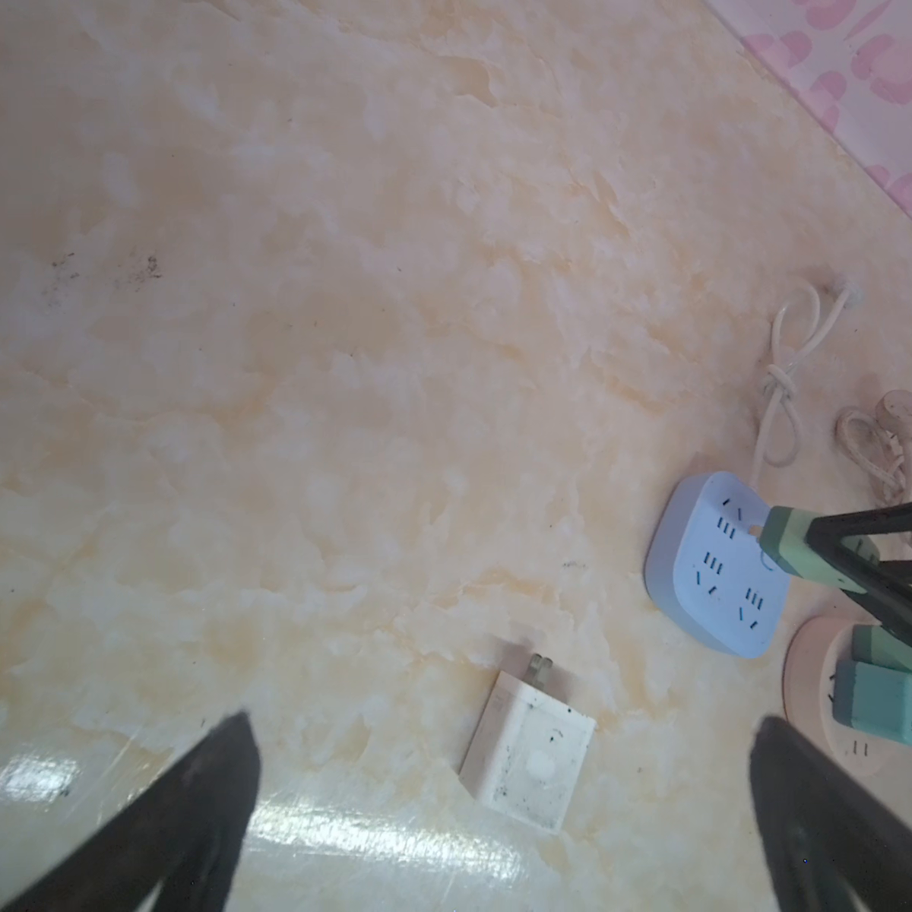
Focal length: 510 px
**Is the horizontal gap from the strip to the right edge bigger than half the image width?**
no

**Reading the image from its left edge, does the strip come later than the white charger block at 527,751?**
yes

